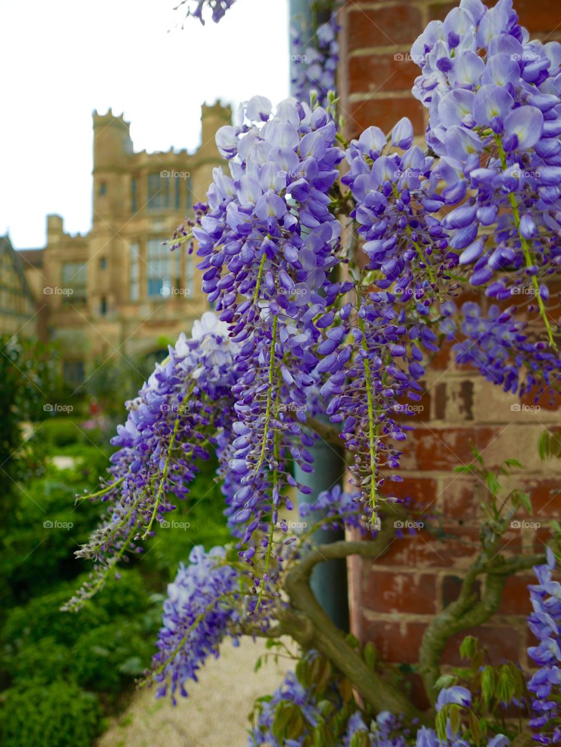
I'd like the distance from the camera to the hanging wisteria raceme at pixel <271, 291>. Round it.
~57 cm
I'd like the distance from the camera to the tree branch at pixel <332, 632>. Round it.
~89 cm
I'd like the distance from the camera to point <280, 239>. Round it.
~57 cm
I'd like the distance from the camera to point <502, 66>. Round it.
~54 cm
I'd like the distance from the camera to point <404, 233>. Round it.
~58 cm
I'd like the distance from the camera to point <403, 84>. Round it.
~92 cm
